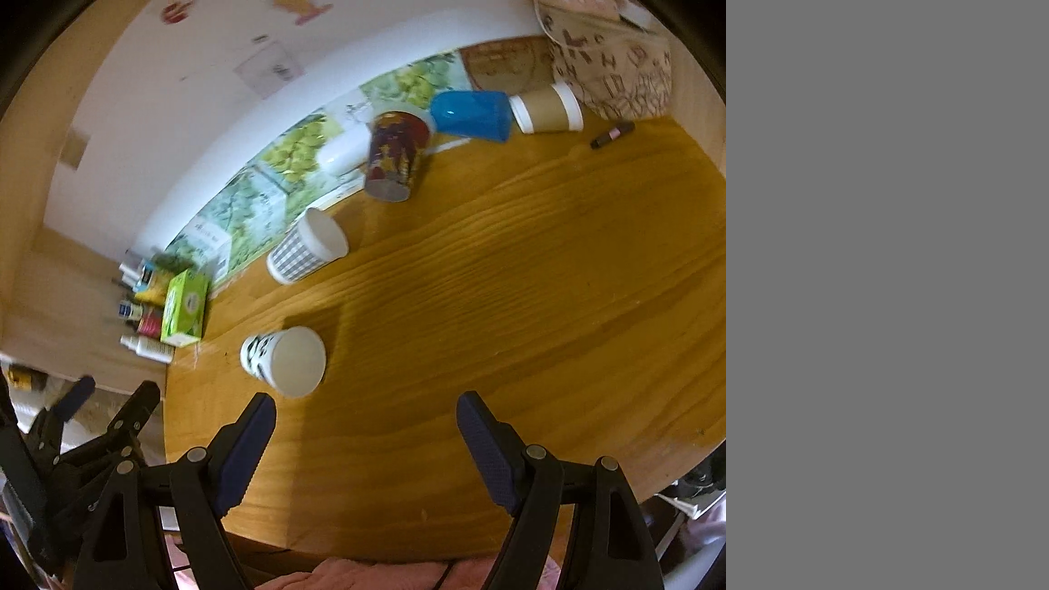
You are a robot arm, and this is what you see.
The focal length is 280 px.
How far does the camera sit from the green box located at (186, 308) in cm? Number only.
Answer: 43.9
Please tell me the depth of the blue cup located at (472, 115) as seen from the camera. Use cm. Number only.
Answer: 26.4
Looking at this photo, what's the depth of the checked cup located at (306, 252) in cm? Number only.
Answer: 30.3
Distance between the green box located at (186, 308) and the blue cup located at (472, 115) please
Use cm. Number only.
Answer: 54.7
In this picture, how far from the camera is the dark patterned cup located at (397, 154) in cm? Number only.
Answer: 27.6
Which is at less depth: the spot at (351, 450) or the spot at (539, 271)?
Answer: spot at (539, 271)
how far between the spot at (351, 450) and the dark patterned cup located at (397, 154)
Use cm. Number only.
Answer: 32.3
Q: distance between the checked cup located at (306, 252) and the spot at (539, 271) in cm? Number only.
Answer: 24.3
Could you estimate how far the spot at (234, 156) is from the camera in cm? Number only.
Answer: 35.7
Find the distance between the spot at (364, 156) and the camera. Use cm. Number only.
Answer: 35.8
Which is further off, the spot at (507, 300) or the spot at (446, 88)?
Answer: spot at (446, 88)
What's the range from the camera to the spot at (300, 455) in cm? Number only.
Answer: 29.0
